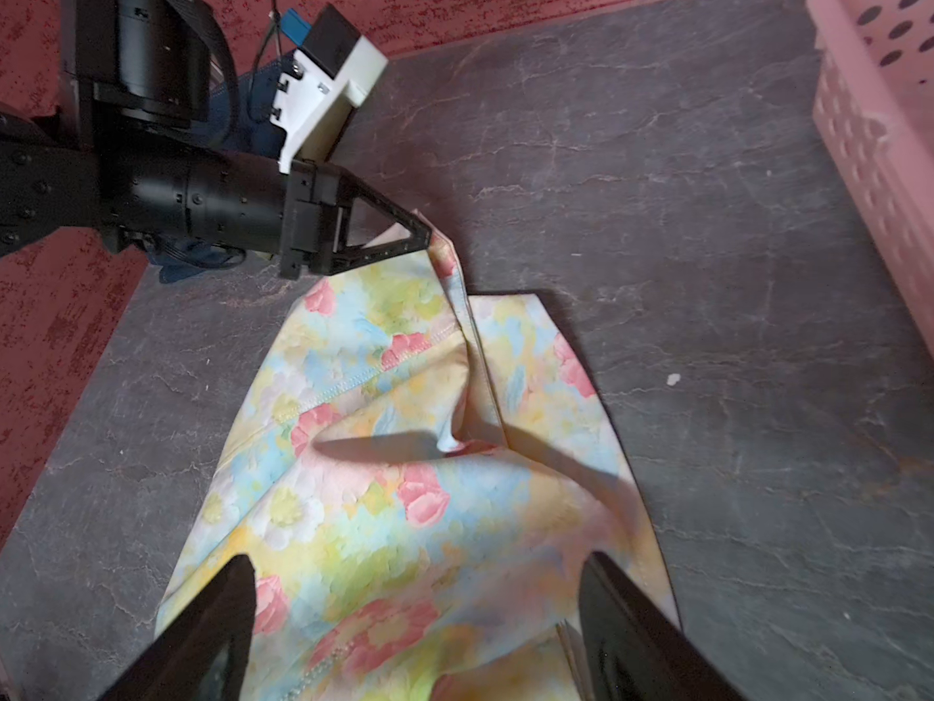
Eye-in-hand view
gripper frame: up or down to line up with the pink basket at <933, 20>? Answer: It's up in the gripper's frame.
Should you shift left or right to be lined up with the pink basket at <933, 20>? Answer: Hmm, right.
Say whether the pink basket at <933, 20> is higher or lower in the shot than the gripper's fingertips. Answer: In the shot, the pink basket at <933, 20> appears higher than the gripper's fingertips.
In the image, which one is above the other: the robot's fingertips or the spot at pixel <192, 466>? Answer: In the image, the spot at pixel <192, 466> is above the robot's fingertips.
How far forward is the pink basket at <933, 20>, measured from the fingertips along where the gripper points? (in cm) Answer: 19.1 cm in the pointing direction.
